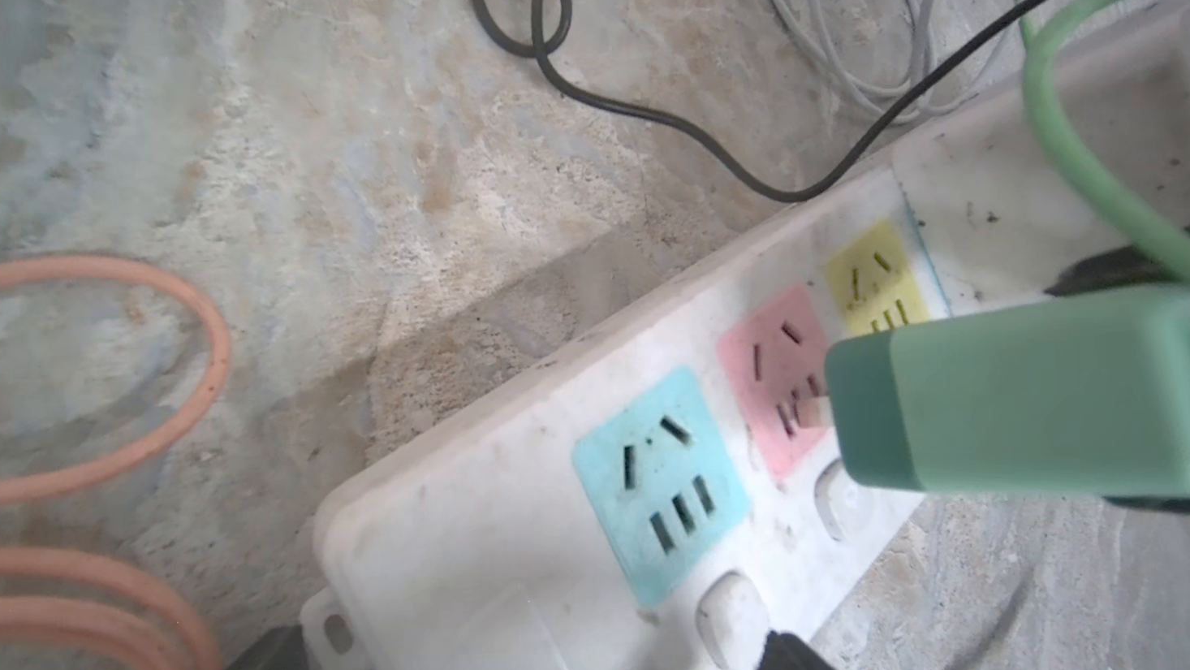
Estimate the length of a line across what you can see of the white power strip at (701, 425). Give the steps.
Physical size ≈ 8.0 cm
Opposite edges: (628, 308), (822, 621)
Size in the image = sqrt((822 - 628)^2 + (621 - 308)^2) = 368 px
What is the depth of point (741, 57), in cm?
18.1
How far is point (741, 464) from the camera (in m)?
0.12
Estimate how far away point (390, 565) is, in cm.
8.8
